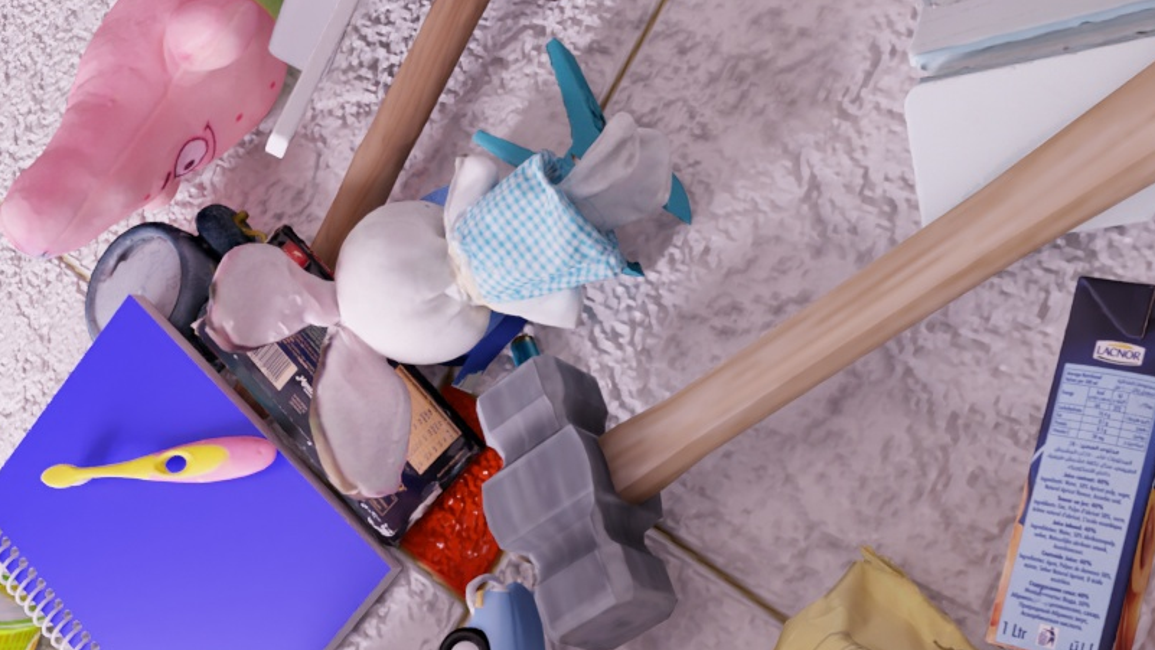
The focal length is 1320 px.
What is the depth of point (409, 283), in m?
0.534
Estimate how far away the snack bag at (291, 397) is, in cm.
65.0
